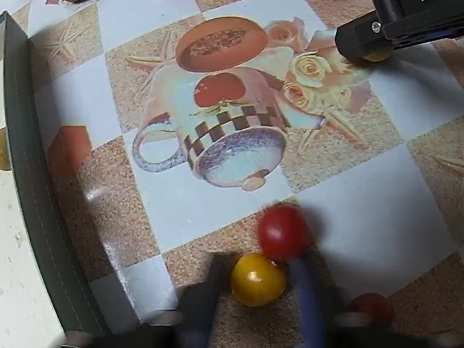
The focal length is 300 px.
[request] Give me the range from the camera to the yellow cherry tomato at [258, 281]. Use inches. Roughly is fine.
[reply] 4
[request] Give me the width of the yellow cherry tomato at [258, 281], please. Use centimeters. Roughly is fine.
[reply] 2
